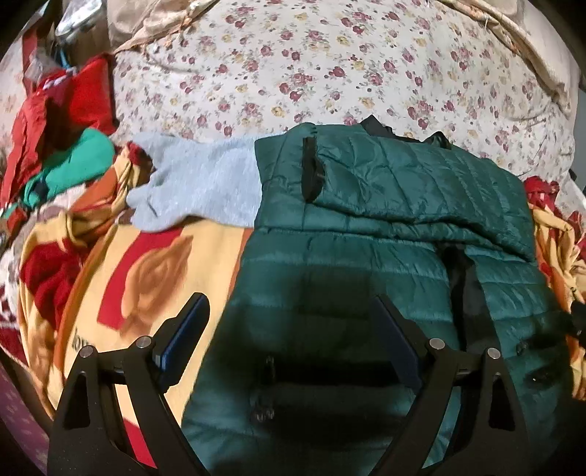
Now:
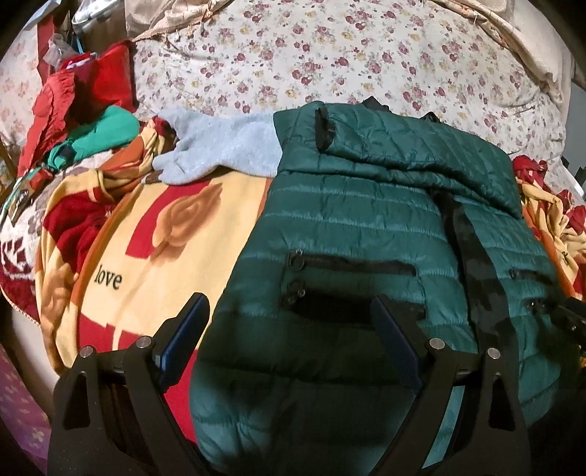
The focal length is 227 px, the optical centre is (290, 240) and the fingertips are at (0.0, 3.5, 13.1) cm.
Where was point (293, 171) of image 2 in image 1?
[272, 229]
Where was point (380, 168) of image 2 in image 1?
[380, 222]
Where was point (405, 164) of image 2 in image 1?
[412, 218]
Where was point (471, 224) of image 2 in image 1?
[483, 290]
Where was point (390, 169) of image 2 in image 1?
[393, 223]
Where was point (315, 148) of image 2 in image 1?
[300, 196]
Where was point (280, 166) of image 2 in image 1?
[258, 218]
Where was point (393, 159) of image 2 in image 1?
[397, 213]
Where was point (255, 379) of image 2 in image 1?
out of view
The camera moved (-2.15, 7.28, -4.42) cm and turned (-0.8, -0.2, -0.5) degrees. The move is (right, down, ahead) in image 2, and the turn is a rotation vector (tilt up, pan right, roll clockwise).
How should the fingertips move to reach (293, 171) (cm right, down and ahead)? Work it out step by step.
Match in image 1: (272, 229)
Lens distortion: small
With the camera's turn undone = (272, 229) rotated by (0.8, 0.2, 0.5) degrees = (273, 226)
Parallax in y = 226 - 171 = 55 px
Pixels from centre = 226 - 240 = -14 px
Depth = (focal length * move down - pixels from centre * move ahead) / parallax = (227 * 7.28 - (-14) * (-4.42)) / 55 = (1652.56 - 61.88) / 55 = 1590.68 / 55 = 28.9 cm
Right of the camera ≈ 0.4 cm
Down from the camera ≈ -9.0 cm
From the fingertips = (right, down, depth) - fingertips = (0.4, -9.0, 28.9) - (0.0, 3.5, 13.1) = (0.4, -12.5, 15.8) cm
If I closed now, would that point be between the fingertips? no
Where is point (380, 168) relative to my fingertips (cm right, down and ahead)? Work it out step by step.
Match in image 1: (380, 222)
Lens distortion: too large to triangulate
Depth ≈ 26.8 cm
Right of the camera ≈ 11.8 cm
Down from the camera ≈ -9.4 cm
From the fingertips = (right, down, depth) - fingertips = (11.8, -9.4, 26.8) - (0.0, 3.5, 13.1) = (11.8, -12.9, 13.7) cm
If I closed now, would that point be between the fingertips? no
